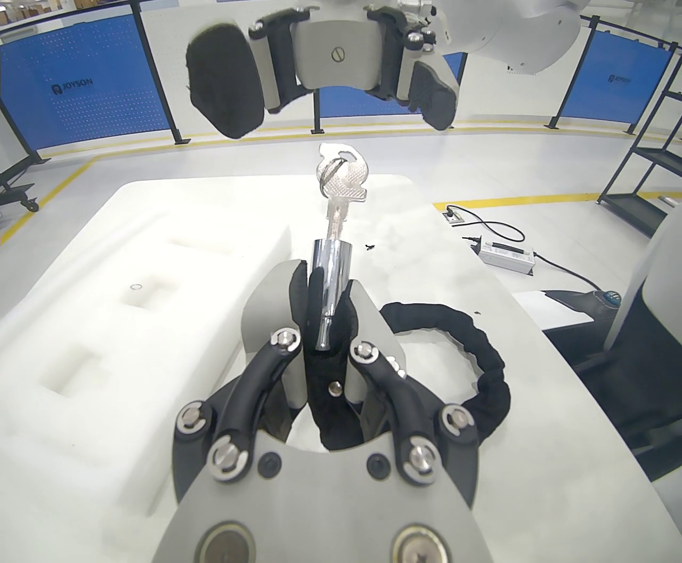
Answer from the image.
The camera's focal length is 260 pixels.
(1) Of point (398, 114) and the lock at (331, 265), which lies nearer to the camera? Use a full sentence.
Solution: In the comparison between point (398, 114) and the lock at (331, 265), the closer to the camera is the lock at (331, 265).
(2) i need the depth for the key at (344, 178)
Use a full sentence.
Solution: From the look of it, the key at (344, 178) is 0.12 m from the camera.
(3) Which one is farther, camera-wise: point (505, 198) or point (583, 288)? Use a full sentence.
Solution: Between point (505, 198) and point (583, 288), the more distant from the lens is point (505, 198).
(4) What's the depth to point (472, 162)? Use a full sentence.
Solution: The depth of point (472, 162) is 2.27 m.
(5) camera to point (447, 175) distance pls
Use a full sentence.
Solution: Along the camera's viewing axis, point (447, 175) is 2.06 m out.
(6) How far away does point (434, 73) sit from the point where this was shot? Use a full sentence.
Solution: The range from the camera to point (434, 73) is 0.13 m.
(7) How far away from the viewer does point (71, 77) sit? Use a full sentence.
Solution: From where the picture was taken, point (71, 77) is about 2.07 m away.
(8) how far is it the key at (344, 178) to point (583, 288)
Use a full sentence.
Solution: The distance of the key at (344, 178) from point (583, 288) is about 1.63 m.
